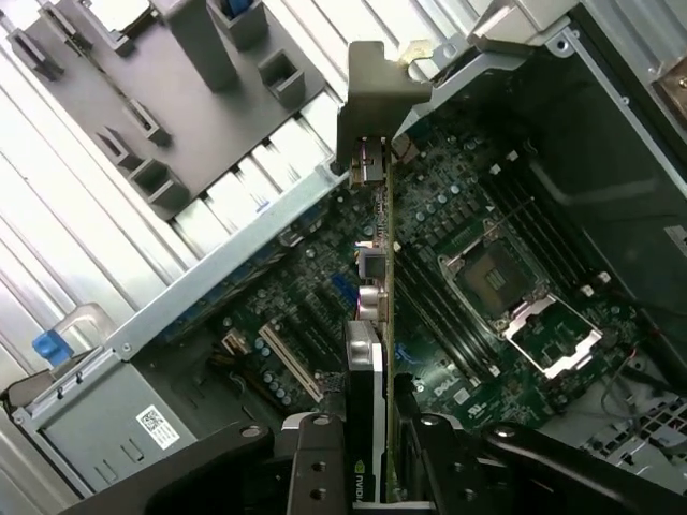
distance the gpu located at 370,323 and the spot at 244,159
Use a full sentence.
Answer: Taking depth into account, the gpu located at 370,323 and the spot at 244,159 are 30 centimeters apart.
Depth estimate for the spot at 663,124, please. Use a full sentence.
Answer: The spot at 663,124 lies at roughly 25 centimeters from the camera.
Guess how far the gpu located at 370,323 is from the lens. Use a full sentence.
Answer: From the viewpoint of this photo, the gpu located at 370,323 is 16 centimeters away.
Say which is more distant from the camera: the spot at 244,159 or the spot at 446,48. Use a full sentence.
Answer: In this photo, of the spot at 244,159 and the spot at 446,48, the more distant one is the spot at 244,159.
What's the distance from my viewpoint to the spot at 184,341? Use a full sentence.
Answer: From where the picture was taken, the spot at 184,341 is about 33 centimeters away.
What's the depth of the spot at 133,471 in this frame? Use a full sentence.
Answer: The distance from the camera to the spot at 133,471 is 25 centimeters.
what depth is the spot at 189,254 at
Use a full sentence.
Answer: Measured from the camera, the spot at 189,254 is 41 centimeters away.
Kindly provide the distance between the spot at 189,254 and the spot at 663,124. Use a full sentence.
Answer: The vector from the spot at 189,254 to the spot at 663,124 has a length of 38 centimeters.
